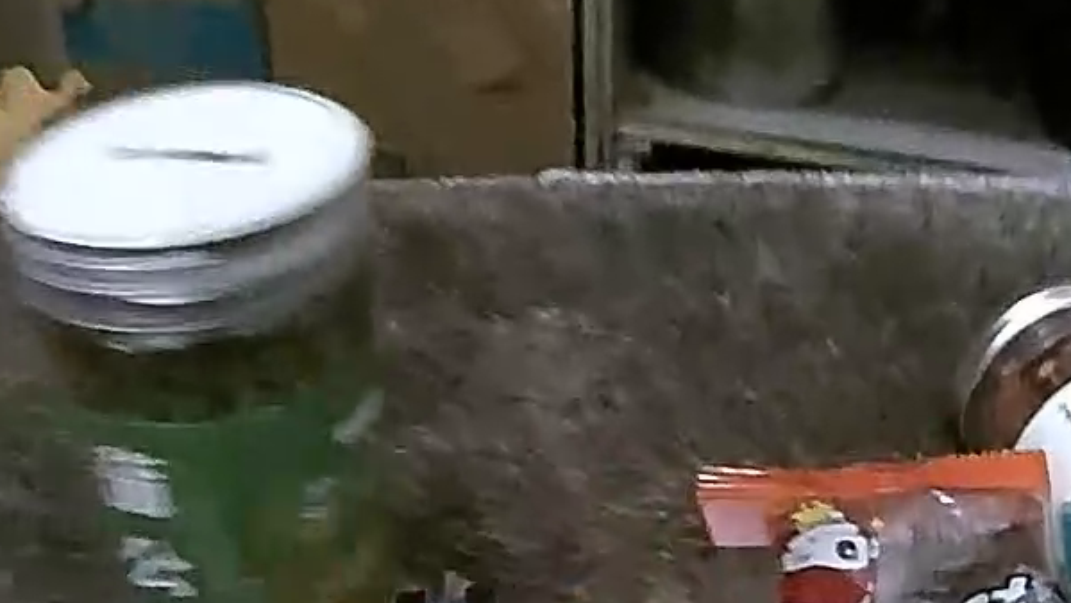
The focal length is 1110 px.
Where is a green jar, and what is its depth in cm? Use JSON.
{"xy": [188, 237], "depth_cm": 15.0}
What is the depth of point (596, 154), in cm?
79.8
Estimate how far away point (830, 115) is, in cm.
83.0
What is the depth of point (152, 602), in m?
0.188
